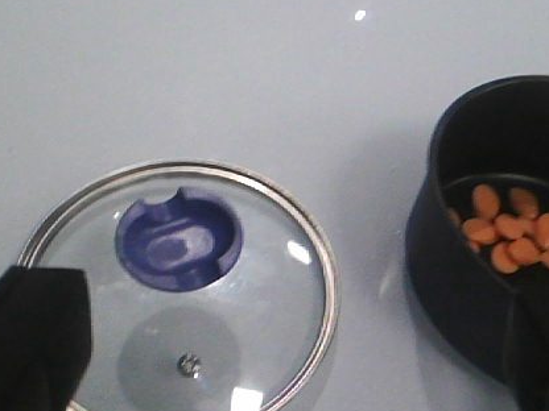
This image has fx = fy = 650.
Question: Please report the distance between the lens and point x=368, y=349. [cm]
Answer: Somewhere near 35.2cm.

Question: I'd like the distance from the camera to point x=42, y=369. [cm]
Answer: Estimated at 8.7cm.

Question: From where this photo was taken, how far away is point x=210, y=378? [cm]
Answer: 33.5cm from the camera.

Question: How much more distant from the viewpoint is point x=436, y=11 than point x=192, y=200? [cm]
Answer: Looks like 20.8cm.

